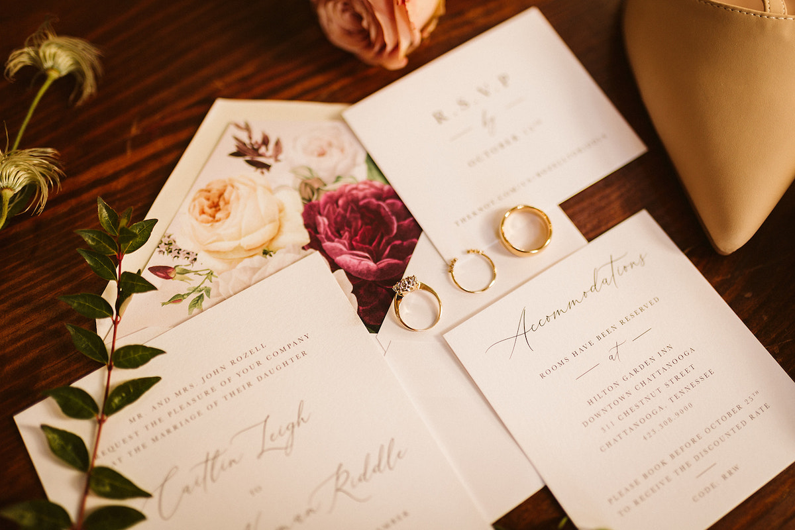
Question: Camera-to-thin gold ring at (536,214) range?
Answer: That's 23.5 centimeters.

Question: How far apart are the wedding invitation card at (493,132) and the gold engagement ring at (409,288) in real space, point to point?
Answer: My estimate is 7.6 centimeters.

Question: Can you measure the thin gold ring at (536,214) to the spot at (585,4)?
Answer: I get 10.3 centimeters.

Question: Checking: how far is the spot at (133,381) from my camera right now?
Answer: Roughly 20.6 centimeters from the viewpoint.

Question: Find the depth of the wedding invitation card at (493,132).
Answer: 24.6 centimeters.

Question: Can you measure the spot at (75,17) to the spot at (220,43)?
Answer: The distance is about 6.3 centimeters.

